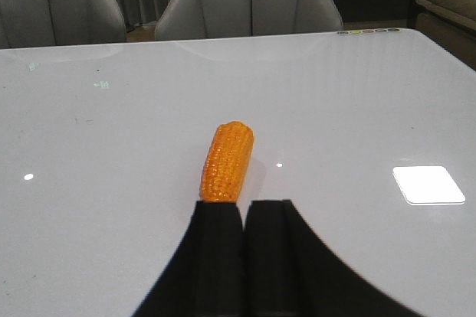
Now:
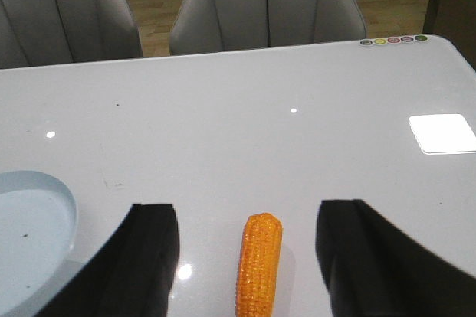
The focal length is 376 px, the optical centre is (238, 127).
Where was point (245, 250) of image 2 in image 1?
[213, 145]
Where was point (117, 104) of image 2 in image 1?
[98, 70]
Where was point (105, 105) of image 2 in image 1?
[85, 70]
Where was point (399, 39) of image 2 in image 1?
[373, 30]
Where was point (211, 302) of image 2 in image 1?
[175, 199]
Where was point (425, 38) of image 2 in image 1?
[398, 30]
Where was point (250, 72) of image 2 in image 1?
[231, 51]
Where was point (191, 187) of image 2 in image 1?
[164, 122]
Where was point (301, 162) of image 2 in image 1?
[276, 106]
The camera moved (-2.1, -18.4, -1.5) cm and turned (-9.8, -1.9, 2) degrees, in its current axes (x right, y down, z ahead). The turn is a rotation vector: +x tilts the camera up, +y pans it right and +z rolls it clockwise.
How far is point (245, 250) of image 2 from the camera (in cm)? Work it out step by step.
In image 1: (213, 145)
Lens distortion: small
Without the rotation = (213, 145) rotated by (9.8, 1.9, -2) degrees = (225, 81)
Parallax in y = 81 − 250 = -169 px
Pixels from centre = 81 − 127 = -46 px
Depth = (focal length × move down − pixels from centre × move ahead) / parallax = (376 × (-18.4) − (-46) × (-1.5)) / (-169) = (-6918.4 − 69) / (-169) = -6987.4 / (-169) = 41.3 cm
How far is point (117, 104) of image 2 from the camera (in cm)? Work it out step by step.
In image 1: (98, 70)
Lens distortion: small
Without the rotation = (98, 70) rotated by (9.8, 1.9, -2) degrees = (104, 8)
Parallax in y = 8 − 104 = -96 px
Pixels from centre = 8 − 127 = -119 px
Depth = (focal length × move down − pixels from centre × move ahead) / parallax = (376 × (-18.4) − (-119) × (-1.5)) / (-96) = (-6918.4 − 178.5) / (-96) = -7096.9 / (-96) = 73.9 cm
